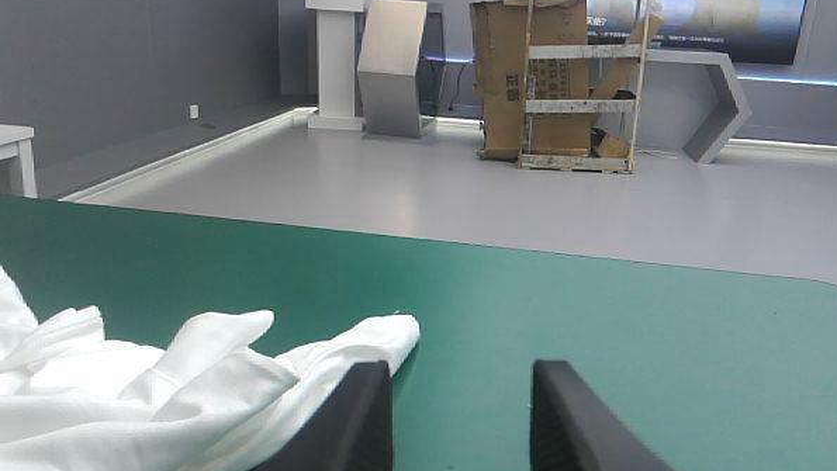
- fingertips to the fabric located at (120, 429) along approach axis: 17 centimeters
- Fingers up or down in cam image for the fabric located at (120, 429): down
